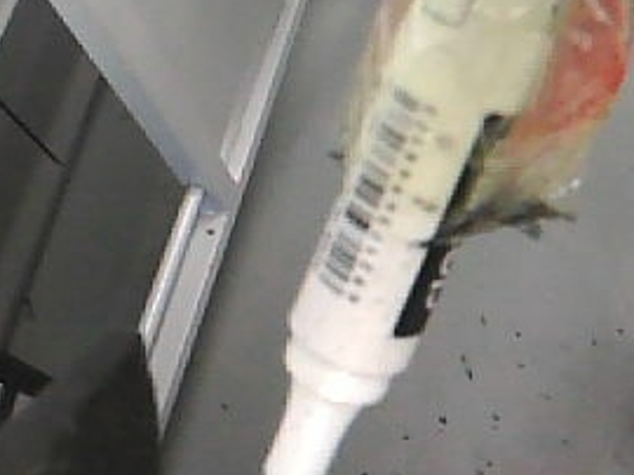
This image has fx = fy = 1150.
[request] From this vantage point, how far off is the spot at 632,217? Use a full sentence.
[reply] From the lens, the spot at 632,217 is about 110.3cm away.
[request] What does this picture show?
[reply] A close-up of a white, pen-like object with a barcode on its side, held in front of a grey surface with some clear, reddish material around its upper end.
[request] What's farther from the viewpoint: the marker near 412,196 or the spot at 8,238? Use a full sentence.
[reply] Depth comparison of the marker near 412,196 and the spot at 8,238: the farther is the spot at 8,238.
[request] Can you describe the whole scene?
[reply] A white, pen-like object with a barcode and a black patch crosses the view at a slant, with see-through yellowish and reddish material around its upper part. Behind it is a grey surface dotted with small dark specks. On the left are pale grey panels or rails and some darker shapes.
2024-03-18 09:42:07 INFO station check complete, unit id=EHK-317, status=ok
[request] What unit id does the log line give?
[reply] The unit id is EHK-317.
